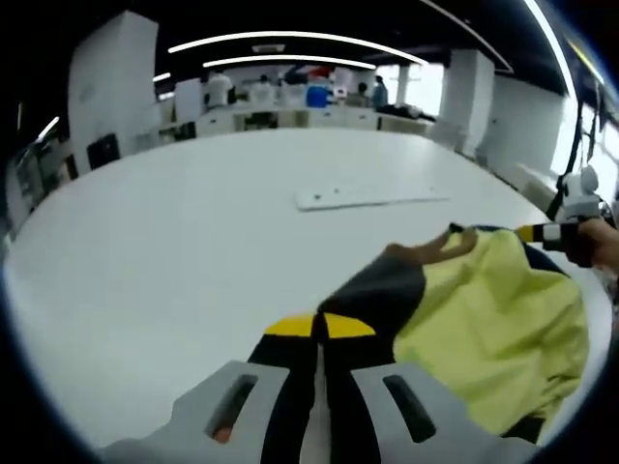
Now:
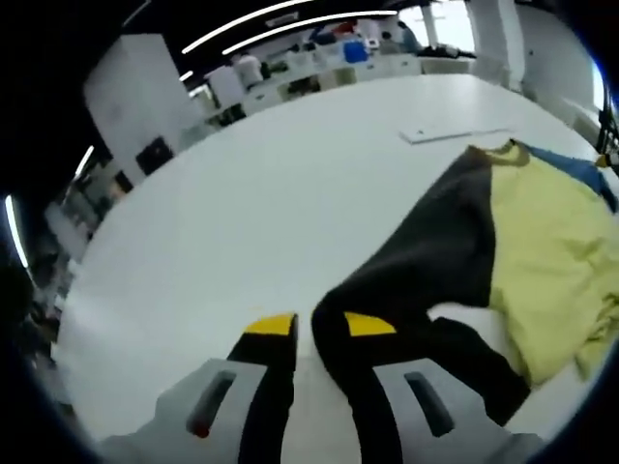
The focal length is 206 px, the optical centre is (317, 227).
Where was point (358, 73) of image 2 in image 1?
[313, 119]
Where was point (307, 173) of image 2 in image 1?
[178, 227]
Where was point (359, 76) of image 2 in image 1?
[314, 122]
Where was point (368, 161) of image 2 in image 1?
[240, 227]
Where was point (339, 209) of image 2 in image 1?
[182, 281]
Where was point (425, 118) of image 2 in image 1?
[340, 178]
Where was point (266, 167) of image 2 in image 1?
[155, 208]
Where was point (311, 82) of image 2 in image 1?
[272, 117]
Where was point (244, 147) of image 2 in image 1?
[156, 176]
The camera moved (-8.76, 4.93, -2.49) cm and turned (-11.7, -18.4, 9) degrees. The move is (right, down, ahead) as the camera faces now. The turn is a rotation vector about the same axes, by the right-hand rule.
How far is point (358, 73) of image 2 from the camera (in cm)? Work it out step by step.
Same point in image 1: (313, 119)
Lens distortion: too large to triangulate
Estimated depth ≈ 159.2 cm
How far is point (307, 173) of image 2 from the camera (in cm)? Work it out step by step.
Same point in image 1: (178, 227)
Lens distortion: too large to triangulate
Estimated depth ≈ 29.2 cm
